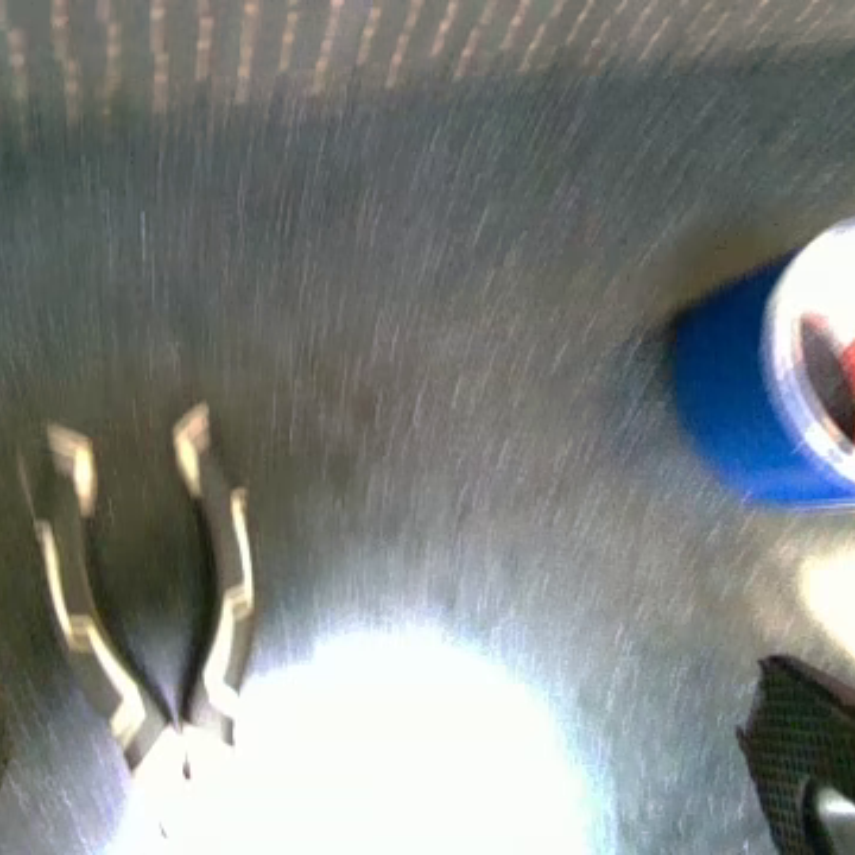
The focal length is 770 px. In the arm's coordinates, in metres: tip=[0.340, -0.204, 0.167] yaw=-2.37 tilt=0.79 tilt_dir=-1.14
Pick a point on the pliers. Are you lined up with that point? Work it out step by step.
Pliers: pixel (224, 585)
Going straight down, the gripper lands at: (231, 667)
Offset right in the picture: about -0.004 m
Offset up in the picture: about 0.025 m
Picture right, in the arm's axes = (cos(yaw), sin(yaw)) = (cos(-2.37), sin(-2.37)) = (-0.717, -0.697)
Picture up, in the arm's axes = (-sin(yaw), cos(yaw)) = (0.697, -0.717)
Move = offset right * picture right + offset up * picture up = -0.004 * (-0.717, -0.697) + 0.025 * (0.697, -0.717) = (0.020, -0.015) m
New position = tip + move = (0.340, -0.204) + (0.020, -0.015) = (0.360, -0.219) m
Distance to move = sqrt(0.020^2 + (-0.015)^2) = 0.025 m
Lined up (within 0.02 m)? 0.025 >= 0.02, so no
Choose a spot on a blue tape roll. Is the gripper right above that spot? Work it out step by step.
Blue tape roll: pixel (837, 357)
Going straight down, the gripper lands at: (231, 667)
Offset right in the picture: about 0.248 m
Offset up in the picture: about 0.131 m
Picture right, in the arm's axes = (cos(yaw), sin(yaw)) = (cos(-2.37), sin(-2.37)) = (-0.717, -0.697)
Picture up, in the arm's axes = (-sin(yaw), cos(yaw)) = (0.697, -0.717)
Move = offset right * picture right + offset up * picture up = 0.248 * (-0.717, -0.697) + 0.131 * (0.697, -0.717) = (-0.087, -0.267) m
New position = tip + move = (0.340, -0.204) + (-0.087, -0.267) = (0.253, -0.471) m
Distance to move = sqrt((-0.087)^2 + (-0.267)^2) = 0.281 m
Lined up (within 0.02 m)? 0.281 >= 0.02, so no
